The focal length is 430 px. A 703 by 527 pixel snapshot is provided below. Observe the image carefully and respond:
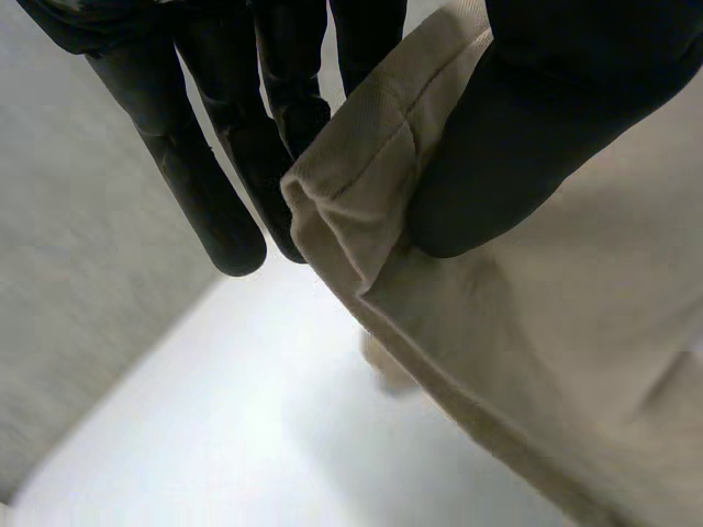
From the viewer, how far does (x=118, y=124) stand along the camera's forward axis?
0.637 metres

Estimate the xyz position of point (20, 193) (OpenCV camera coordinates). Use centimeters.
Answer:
(-45.7, -10.1, 58.7)

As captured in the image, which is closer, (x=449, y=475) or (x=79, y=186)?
(x=449, y=475)

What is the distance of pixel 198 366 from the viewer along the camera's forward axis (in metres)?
0.598

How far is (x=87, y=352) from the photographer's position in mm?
667

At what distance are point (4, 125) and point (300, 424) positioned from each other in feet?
1.820

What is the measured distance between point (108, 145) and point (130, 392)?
37.6 centimetres

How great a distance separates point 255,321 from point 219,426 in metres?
0.156

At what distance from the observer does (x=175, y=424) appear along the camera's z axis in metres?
0.533

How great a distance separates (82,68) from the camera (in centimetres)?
60.4

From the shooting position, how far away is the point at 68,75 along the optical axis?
59.6 cm

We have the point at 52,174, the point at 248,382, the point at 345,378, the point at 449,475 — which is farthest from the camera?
the point at 52,174

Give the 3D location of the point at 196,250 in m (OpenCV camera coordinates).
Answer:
(-0.266, -0.028, 0.732)

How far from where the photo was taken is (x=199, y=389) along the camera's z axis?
0.557m

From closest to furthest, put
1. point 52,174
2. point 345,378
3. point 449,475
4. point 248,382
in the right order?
point 449,475
point 345,378
point 248,382
point 52,174

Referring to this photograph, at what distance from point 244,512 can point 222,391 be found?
17.2cm

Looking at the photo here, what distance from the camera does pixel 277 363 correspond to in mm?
499

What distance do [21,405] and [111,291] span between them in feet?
0.671

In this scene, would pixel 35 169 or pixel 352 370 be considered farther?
pixel 35 169

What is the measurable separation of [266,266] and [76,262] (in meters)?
0.279

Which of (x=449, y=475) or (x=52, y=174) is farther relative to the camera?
(x=52, y=174)

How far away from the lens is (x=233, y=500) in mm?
394

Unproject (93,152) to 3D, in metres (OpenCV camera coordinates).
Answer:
(-0.379, -0.169, 0.627)
